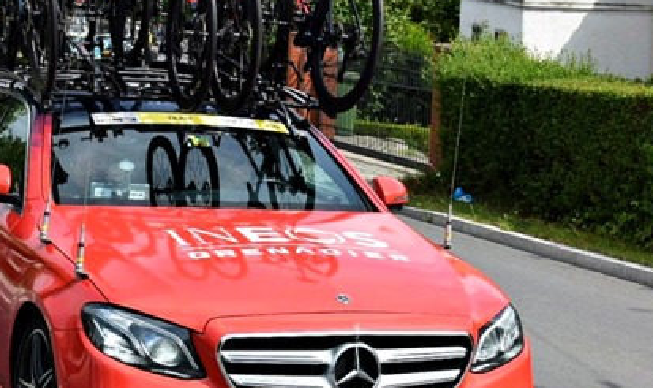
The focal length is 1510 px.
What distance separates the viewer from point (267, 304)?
5484mm

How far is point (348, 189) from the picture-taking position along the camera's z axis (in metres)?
7.21

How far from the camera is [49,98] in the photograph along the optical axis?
7363 mm

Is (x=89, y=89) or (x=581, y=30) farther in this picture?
(x=581, y=30)

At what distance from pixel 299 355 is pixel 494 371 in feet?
2.72

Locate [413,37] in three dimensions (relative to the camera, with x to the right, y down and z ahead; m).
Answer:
(2.15, -3.88, 37.48)

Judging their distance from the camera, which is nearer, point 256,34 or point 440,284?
point 440,284

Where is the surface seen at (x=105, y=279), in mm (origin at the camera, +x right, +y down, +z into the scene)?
(-822, 317, 5667)

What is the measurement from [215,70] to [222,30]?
75 centimetres

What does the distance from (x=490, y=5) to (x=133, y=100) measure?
31509mm

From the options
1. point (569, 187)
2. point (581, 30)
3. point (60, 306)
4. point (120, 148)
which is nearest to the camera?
point (60, 306)

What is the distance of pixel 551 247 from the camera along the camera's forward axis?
610 inches

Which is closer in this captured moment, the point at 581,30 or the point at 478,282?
the point at 478,282

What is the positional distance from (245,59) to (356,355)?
3.22 meters

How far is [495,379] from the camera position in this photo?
5734mm

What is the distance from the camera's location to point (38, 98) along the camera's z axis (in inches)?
293

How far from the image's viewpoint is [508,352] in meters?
5.88

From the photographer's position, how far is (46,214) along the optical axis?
6317 millimetres

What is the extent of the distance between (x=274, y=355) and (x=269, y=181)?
1843mm

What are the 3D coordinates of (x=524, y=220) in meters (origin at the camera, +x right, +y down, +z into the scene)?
(2.31, 0.31, 17.61)

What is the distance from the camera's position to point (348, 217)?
269 inches

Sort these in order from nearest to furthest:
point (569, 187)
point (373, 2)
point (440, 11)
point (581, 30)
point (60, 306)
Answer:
point (60, 306), point (373, 2), point (569, 187), point (581, 30), point (440, 11)

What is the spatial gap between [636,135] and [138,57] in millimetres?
7967
